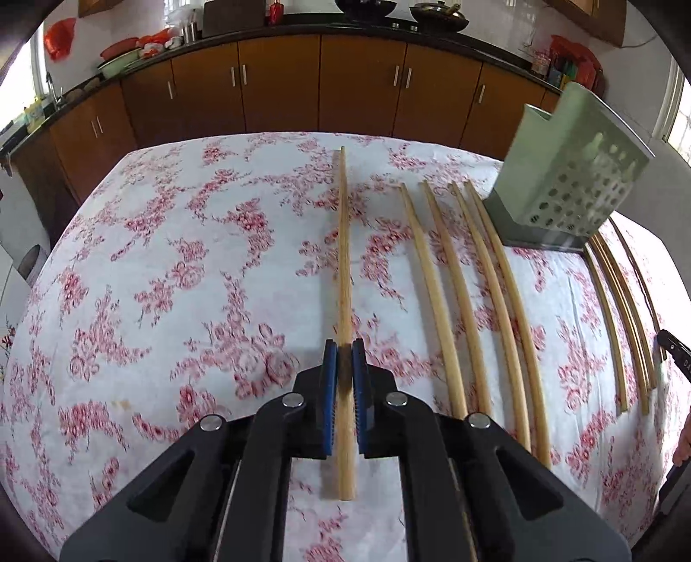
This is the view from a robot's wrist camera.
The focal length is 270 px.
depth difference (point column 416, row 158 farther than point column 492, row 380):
11.8 centimeters
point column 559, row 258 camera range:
18.5 centimeters
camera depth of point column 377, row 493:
8.9 centimeters
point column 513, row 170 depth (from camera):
16.2 centimeters
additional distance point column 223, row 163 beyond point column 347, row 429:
11.4 centimeters
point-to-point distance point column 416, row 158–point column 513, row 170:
10.5 centimeters
